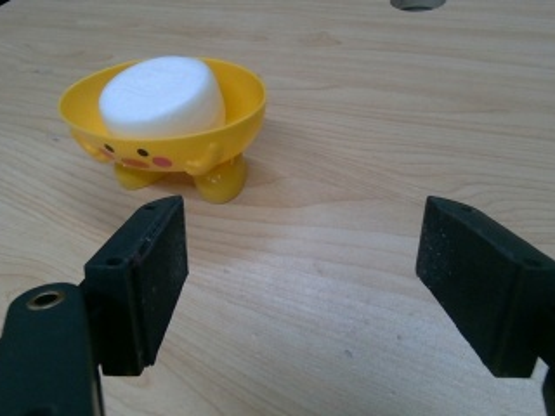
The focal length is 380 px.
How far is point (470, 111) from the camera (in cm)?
24.2
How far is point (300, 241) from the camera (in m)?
0.20
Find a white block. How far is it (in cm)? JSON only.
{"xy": [162, 96], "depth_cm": 19.0}
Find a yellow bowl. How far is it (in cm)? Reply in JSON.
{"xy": [160, 151], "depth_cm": 18.3}
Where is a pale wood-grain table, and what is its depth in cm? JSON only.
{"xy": [389, 104], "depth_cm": 25.8}
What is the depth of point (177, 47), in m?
0.36
